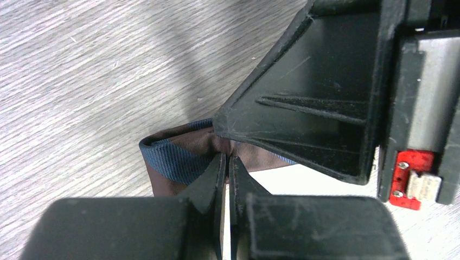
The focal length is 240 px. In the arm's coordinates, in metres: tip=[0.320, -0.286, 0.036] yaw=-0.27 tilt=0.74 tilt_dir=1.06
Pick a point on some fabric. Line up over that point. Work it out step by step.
Fabric: pixel (179, 150)
Where the gripper would land: (219, 152)
Gap right in the picture: about -0.028 m
Gap up in the picture: about 0.010 m
Picture right, in the arm's axes = (cos(yaw), sin(yaw)) = (cos(-0.27), sin(-0.27)) = (0.964, -0.267)
Picture up, in the arm's axes = (-sin(yaw), cos(yaw)) = (0.267, 0.964)
Move = gap right * picture right + gap up * picture up = -0.028 * (0.964, -0.267) + 0.010 * (0.267, 0.964) = (-0.024, 0.017) m
New position = tip + move = (0.320, -0.286) + (-0.024, 0.017) = (0.296, -0.269) m
Distance to move = sqrt((-0.024)^2 + 0.017^2) = 0.029 m
Lined up already (within 0.02 m)? 0.029 >= 0.02, so no
